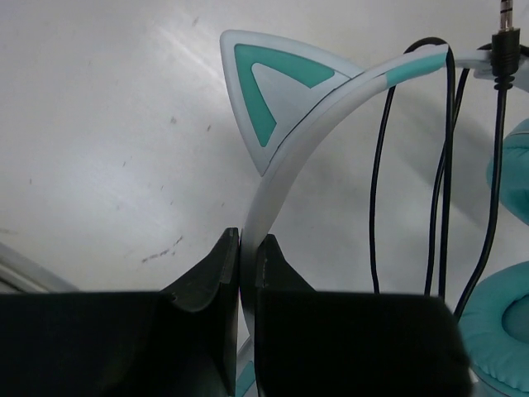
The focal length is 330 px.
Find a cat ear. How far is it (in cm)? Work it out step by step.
Position in the image: (278, 76)
Edges: (222, 34), (305, 115)
Apparent size = √((305 − 222)² + (115 − 34)²) = 116 px
Physical size ≈ 4.0 cm
Depth = focal length × physical size / apparent size = 330 × 4.0 / 116 = 11.4 cm
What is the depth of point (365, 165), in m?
0.251
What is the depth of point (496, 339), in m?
0.150
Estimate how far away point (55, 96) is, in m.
0.227
